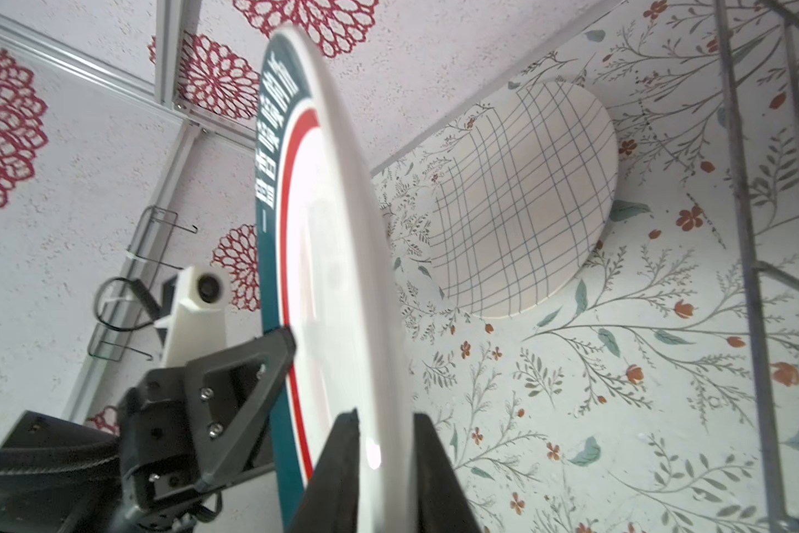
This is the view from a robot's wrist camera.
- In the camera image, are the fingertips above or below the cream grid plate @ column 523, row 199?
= below
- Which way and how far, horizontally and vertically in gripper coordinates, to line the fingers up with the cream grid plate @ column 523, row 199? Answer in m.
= 0.152 to the right, 0.072 down
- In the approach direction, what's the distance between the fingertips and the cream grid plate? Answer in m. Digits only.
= 0.319
